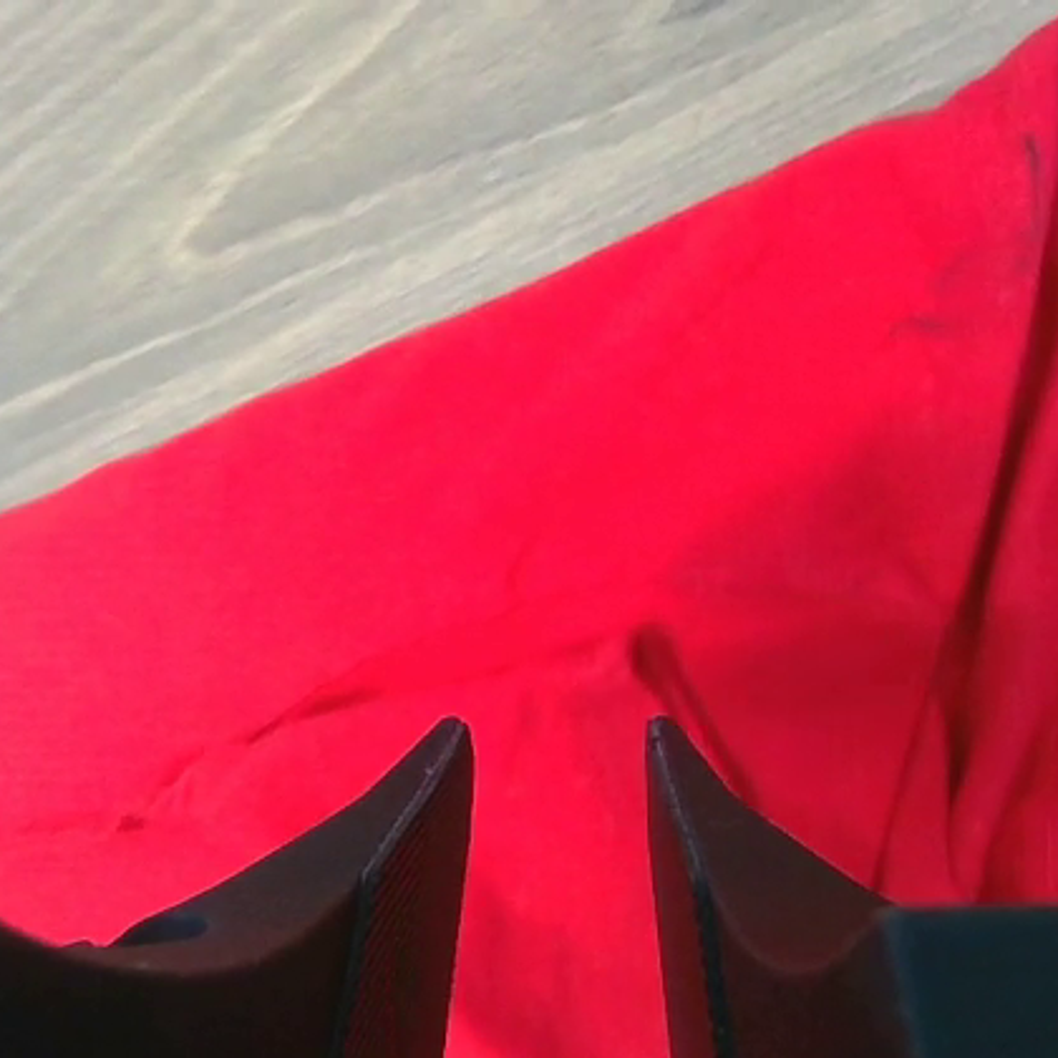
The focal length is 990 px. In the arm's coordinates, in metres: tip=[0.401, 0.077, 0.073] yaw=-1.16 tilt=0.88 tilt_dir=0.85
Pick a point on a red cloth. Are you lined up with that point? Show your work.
Red cloth: pixel (915, 472)
Spot straight below the gripper: (684, 684)
Gap right in the image ≈ 0.044 m
Gap up in the image ≈ 0.040 m
Image right, in the arm's axes = (cos(yaw), sin(yaw)) = (cos(-1.16), sin(-1.16)) = (0.399, -0.917)
Image up, in the arm's axes = (-sin(yaw), cos(yaw)) = (0.917, 0.399)
Move = gap right × image right + gap up × image up = 0.044 × (0.399, -0.917) + 0.040 × (0.917, 0.399) = (0.054, -0.024) m
Goal = tip + move = (0.401, 0.077) + (0.054, -0.024) = (0.455, 0.053) m
Distance to move = √(0.054² + (-0.024)²) = 0.059 m
Lined up (within 0.02 m)? 0.059 ≥ 0.02, so no
